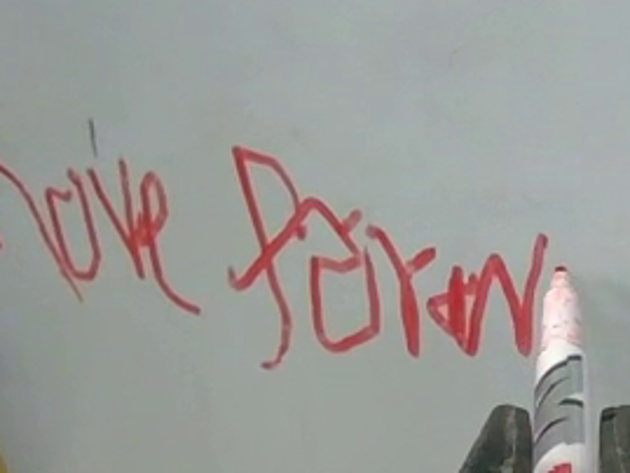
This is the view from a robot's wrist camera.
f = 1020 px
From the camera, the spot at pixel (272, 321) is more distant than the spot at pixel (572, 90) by 8.3 centimetres.
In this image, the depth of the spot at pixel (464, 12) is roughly 21.6 centimetres.
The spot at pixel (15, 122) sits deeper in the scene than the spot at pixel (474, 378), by 7.4 centimetres.
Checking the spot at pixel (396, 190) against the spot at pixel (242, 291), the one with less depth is the spot at pixel (396, 190).
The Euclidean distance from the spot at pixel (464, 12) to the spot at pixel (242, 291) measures 10.9 centimetres.
